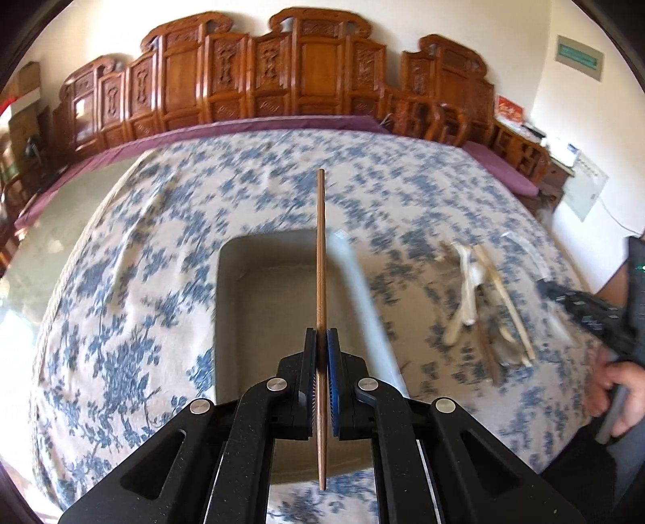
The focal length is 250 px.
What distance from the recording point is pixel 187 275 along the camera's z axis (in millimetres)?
257

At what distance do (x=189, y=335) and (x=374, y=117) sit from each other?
1319 millimetres

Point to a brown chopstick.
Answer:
(321, 257)

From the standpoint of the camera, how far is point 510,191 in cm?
84.7

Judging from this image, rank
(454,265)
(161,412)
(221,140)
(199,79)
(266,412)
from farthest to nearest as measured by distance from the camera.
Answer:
(199,79) → (221,140) → (454,265) → (161,412) → (266,412)

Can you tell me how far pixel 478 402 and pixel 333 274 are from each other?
0.688ft

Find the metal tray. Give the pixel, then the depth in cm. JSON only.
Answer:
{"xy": [257, 282], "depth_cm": 25.6}

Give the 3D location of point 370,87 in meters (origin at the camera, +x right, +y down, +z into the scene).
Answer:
(0.250, -0.973, 1.004)

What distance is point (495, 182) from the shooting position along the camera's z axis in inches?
21.08

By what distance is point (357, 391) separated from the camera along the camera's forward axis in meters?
0.076

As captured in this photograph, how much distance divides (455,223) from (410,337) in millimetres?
243

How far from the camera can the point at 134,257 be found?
26.7cm

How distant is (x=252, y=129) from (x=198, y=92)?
1.436ft

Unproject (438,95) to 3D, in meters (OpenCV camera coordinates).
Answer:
(0.674, -1.035, 1.037)

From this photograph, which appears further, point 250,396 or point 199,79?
point 199,79

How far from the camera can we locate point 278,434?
6.5cm

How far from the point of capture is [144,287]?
9.45 inches

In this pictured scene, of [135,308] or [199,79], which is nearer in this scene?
[135,308]

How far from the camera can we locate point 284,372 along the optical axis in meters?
0.091
